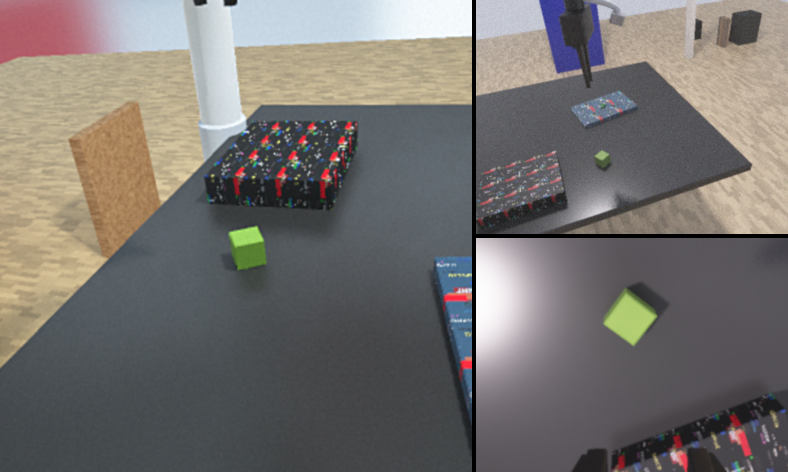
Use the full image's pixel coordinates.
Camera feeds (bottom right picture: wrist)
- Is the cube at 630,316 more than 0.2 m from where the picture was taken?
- Yes
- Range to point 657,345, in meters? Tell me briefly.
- Somewhere near 0.433 m.
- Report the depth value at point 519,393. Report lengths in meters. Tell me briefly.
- Somewhere near 0.443 m.
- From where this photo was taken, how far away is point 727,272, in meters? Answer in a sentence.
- That's 0.416 m.
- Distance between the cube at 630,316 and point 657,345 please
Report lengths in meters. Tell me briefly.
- Approximately 0.055 m.
